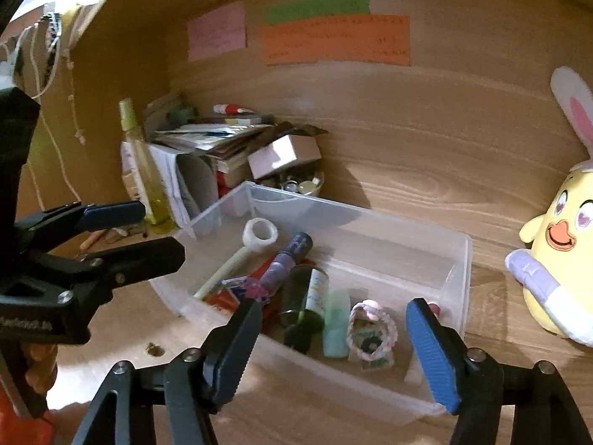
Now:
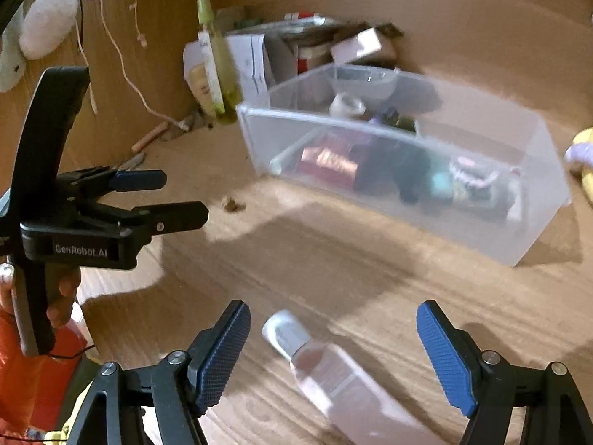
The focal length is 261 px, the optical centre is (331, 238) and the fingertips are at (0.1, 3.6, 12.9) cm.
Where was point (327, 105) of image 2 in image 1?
[241, 232]
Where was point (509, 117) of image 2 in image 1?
[430, 240]
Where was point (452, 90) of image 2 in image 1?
[366, 213]
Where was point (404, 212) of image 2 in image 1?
[300, 367]
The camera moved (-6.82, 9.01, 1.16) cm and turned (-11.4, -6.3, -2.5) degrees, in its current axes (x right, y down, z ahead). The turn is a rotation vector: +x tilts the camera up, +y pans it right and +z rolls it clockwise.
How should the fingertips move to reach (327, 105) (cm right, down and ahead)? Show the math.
Same point in image 1: (241, 232)
Lens distortion: too large to triangulate
Depth ≈ 29.5 cm
Right of the camera ≈ -0.4 cm
Down from the camera ≈ -16.5 cm
Offset = (right, down, depth) - fingertips = (-0.4, -16.5, 29.5) - (0.1, 3.6, 12.9) = (-0.5, -20.1, 16.6) cm
Between the fingers? no
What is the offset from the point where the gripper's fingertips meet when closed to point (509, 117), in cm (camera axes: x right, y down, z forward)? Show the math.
Same point in image 1: (430, 240)
Lens distortion: too large to triangulate
Depth ≈ 20.5 cm
Right of the camera ≈ 18.8 cm
Down from the camera ≈ -12.8 cm
Offset = (right, down, depth) - fingertips = (18.8, -12.8, 20.5) - (0.1, 3.6, 12.9) = (18.7, -16.4, 7.6) cm
Between the fingers? no
